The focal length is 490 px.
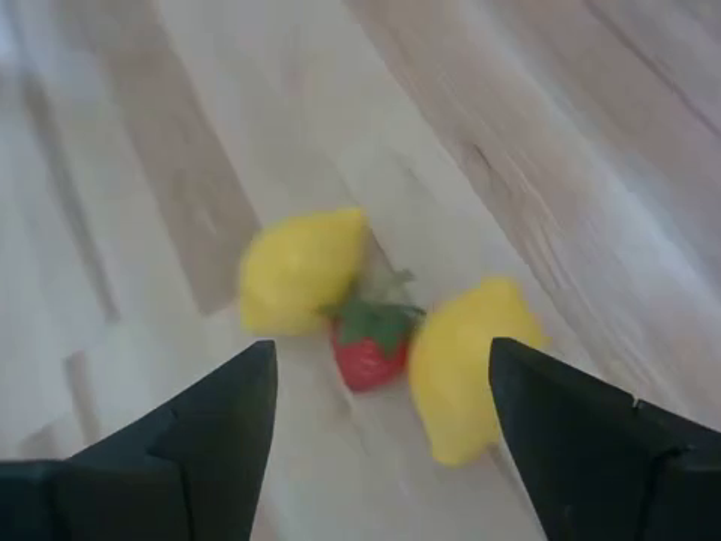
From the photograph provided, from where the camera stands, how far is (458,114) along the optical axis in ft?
0.677

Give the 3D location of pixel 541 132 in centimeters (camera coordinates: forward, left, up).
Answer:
(19.4, -7.0, 5.4)

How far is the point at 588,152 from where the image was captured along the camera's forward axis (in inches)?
7.36

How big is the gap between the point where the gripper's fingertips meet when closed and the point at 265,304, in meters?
0.081

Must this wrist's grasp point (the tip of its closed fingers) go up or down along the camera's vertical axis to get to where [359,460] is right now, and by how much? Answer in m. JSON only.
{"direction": "down", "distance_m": 0.056}

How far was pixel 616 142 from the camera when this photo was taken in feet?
0.605

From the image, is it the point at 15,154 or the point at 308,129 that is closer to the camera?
the point at 308,129

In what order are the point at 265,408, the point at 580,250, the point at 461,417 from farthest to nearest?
1. the point at 580,250
2. the point at 461,417
3. the point at 265,408

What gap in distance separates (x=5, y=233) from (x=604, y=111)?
0.325 meters

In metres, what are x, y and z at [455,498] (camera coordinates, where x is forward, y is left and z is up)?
(0.179, -0.035, -0.083)

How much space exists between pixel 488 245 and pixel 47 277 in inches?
9.40

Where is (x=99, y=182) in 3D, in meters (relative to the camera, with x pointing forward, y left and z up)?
(0.267, 0.146, 0.049)

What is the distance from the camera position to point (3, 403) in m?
0.260

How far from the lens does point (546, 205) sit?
18.8 centimetres

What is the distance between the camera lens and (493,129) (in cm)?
20.0

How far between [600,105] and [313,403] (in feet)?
0.531

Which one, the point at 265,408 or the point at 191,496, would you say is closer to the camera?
the point at 191,496

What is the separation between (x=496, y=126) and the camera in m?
0.200

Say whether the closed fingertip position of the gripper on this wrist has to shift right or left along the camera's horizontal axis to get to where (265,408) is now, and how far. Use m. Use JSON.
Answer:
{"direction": "left", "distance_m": 0.023}

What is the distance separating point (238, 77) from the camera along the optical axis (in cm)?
24.8

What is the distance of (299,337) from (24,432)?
0.555 feet

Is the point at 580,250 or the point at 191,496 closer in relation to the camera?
the point at 191,496

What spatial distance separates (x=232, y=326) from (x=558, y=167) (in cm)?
15.2

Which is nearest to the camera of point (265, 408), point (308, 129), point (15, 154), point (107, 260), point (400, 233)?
point (265, 408)

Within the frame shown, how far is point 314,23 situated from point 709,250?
194 mm

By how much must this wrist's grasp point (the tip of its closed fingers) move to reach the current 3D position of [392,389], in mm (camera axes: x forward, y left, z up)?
(84, -7, -28)

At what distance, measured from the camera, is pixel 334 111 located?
0.742ft
